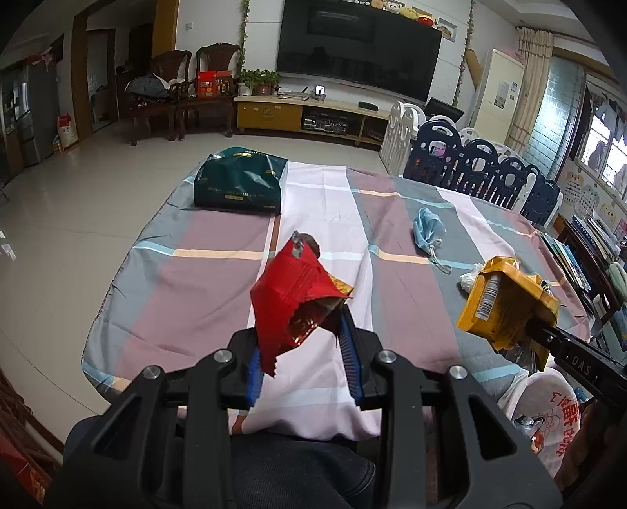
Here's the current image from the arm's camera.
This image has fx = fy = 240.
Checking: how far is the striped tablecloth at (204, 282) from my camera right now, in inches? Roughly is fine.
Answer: 11 inches
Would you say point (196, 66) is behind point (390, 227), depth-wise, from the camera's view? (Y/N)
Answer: Y
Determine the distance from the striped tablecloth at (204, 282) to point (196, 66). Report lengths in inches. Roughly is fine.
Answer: 112 inches
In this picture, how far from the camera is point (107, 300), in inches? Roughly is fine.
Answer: 9 inches
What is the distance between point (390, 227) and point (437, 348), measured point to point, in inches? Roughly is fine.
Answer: 9 inches
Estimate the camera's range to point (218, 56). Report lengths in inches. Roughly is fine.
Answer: 72 inches
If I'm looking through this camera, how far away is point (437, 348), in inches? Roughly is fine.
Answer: 10 inches
